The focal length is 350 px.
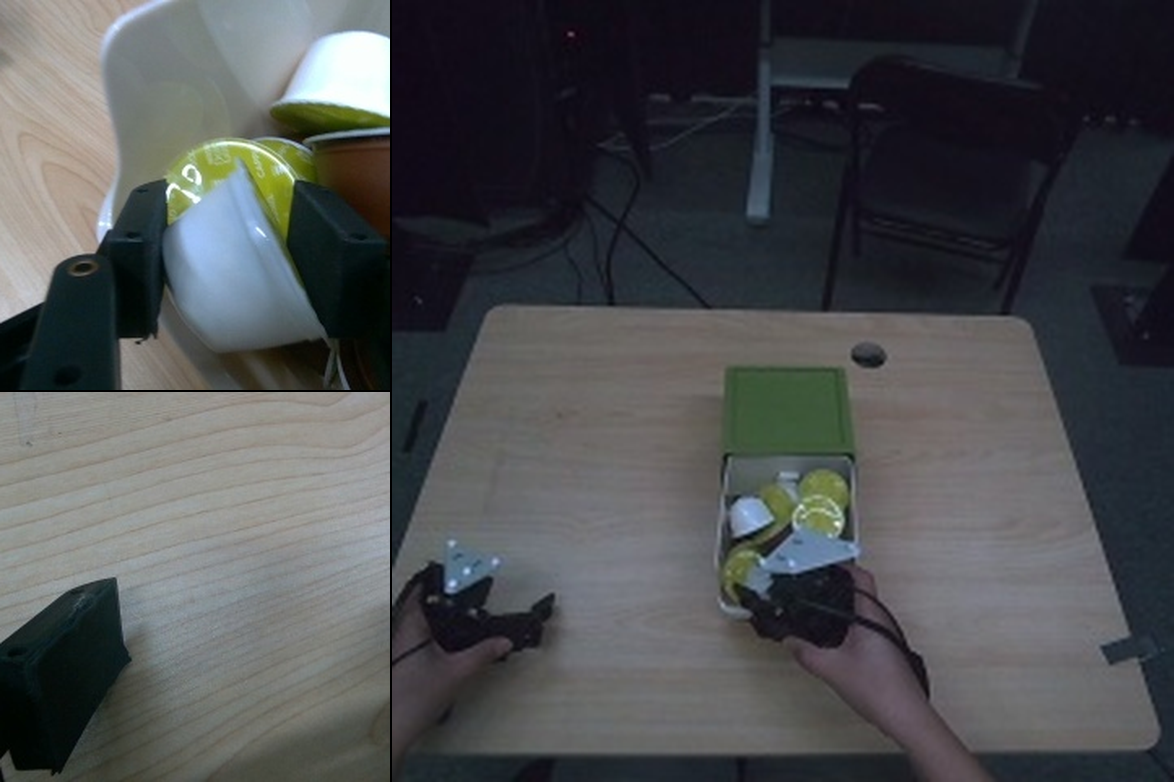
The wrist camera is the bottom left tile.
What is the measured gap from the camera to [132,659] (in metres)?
0.104

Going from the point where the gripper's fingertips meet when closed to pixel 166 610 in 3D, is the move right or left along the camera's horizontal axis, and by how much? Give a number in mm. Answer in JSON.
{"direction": "left", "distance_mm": 33}

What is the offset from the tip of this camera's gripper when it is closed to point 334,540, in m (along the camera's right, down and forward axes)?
(0.022, -0.023, 0.001)

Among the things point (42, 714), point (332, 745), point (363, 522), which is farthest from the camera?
point (363, 522)

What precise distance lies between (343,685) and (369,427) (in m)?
0.104

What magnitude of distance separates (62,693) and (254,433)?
116 mm

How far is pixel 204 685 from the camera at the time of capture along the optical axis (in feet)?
0.320

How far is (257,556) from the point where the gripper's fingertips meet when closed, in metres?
0.018

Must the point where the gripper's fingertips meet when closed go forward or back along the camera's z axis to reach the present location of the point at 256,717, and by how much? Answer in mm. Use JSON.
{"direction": "back", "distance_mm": 19}

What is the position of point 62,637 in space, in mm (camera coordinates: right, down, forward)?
(-25, 10, 70)

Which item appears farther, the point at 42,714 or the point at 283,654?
the point at 283,654

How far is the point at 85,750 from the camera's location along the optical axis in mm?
94

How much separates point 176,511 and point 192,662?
5.4 centimetres

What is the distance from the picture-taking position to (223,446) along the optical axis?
13.6 cm

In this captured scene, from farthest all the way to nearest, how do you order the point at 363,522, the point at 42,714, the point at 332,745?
1. the point at 363,522
2. the point at 332,745
3. the point at 42,714

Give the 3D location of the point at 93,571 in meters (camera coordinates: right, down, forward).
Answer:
(-0.032, -0.005, 0.118)

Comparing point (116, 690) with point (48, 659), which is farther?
point (116, 690)

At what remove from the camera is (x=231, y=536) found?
0.118 meters

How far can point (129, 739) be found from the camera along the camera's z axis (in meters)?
0.094

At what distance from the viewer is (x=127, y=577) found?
115mm

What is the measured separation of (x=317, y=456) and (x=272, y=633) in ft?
0.240

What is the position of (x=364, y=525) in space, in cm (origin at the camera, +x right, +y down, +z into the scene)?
(5.8, -2.1, 11.3)

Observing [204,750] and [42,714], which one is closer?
[42,714]

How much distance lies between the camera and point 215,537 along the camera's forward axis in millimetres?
118

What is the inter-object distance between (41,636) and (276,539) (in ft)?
0.251

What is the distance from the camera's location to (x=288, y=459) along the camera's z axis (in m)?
0.130
